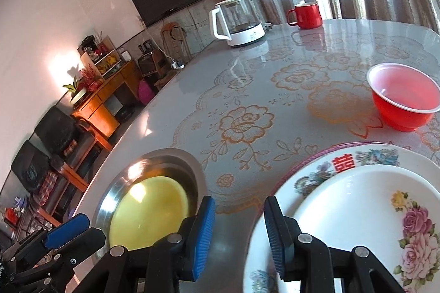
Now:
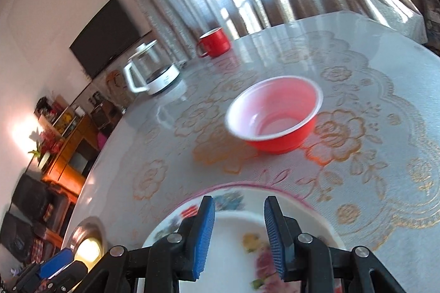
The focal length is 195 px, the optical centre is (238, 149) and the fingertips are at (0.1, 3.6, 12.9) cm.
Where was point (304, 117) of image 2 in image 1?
[432, 105]
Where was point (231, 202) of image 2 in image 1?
[388, 158]
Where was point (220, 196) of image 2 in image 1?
[377, 151]
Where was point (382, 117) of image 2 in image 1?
out of view
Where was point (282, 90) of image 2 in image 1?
[407, 77]
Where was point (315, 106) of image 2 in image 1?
out of view
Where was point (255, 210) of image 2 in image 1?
[410, 170]
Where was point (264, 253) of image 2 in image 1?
[410, 212]
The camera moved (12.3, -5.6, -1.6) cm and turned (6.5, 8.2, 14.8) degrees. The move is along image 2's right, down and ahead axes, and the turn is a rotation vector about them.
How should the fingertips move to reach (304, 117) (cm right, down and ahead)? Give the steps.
In image 1: (432, 105)
Lens distortion: too large to triangulate
Estimated depth ≈ 23.8 cm
Right of the camera ≈ 8.4 cm
Down from the camera ≈ -4.1 cm
From the fingertips = (right, down, depth) − fingertips = (8.4, -4.1, 23.8) − (0.1, 3.6, 12.9) = (8.3, -7.7, 10.9) cm
Between the fingers? no
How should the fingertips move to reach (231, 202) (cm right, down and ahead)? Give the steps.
In image 1: (388, 158)
Lens distortion: too large to triangulate
Estimated depth ≈ 17.4 cm
Right of the camera ≈ -0.7 cm
Down from the camera ≈ 4.9 cm
From the fingertips = (right, down, depth) − fingertips = (-0.7, 4.9, 17.4) − (0.1, 3.6, 12.9) = (-0.8, 1.3, 4.5) cm
Between the fingers? no
